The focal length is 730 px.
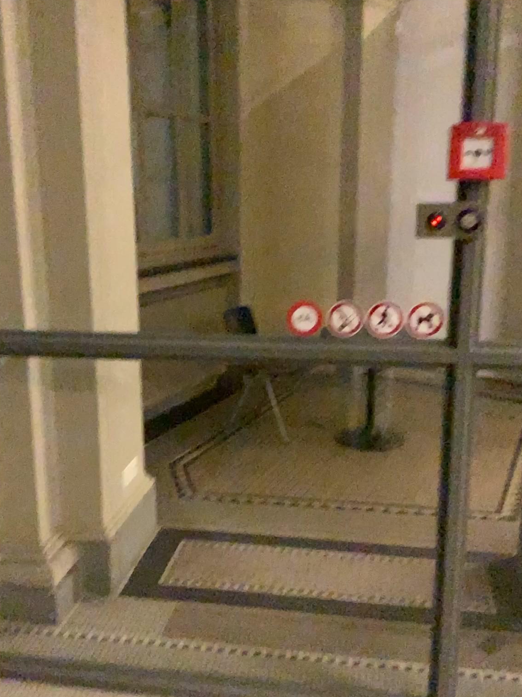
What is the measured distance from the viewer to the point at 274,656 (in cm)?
254

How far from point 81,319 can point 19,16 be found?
1084 mm

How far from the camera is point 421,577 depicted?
291 cm

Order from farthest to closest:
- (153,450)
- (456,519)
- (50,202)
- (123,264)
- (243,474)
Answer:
(153,450), (243,474), (123,264), (50,202), (456,519)

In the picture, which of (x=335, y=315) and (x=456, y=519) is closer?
(x=335, y=315)

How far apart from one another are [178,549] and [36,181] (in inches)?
67.5

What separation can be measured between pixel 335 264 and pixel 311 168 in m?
0.27

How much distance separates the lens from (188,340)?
213 cm

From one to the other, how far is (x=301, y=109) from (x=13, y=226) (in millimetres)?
1197

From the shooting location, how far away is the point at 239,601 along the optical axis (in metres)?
2.88

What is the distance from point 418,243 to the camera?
1.96 m

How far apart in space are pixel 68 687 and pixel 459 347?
1655mm

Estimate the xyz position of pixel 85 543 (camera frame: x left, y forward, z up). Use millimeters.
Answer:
(710, 2922, -785)

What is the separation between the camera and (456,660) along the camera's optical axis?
2509 mm

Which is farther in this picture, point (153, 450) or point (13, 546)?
point (153, 450)

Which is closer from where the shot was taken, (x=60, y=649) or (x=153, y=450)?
(x=60, y=649)

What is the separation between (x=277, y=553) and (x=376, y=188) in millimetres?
1838

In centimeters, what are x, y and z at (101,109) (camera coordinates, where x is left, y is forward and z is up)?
(59, 271, 89)

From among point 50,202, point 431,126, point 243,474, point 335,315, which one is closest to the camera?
point 431,126

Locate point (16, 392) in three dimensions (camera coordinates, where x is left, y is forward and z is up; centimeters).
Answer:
(92, 271, -16)

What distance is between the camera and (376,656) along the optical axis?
2.54 metres

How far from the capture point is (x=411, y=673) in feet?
8.06

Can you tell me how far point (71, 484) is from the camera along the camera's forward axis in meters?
2.87
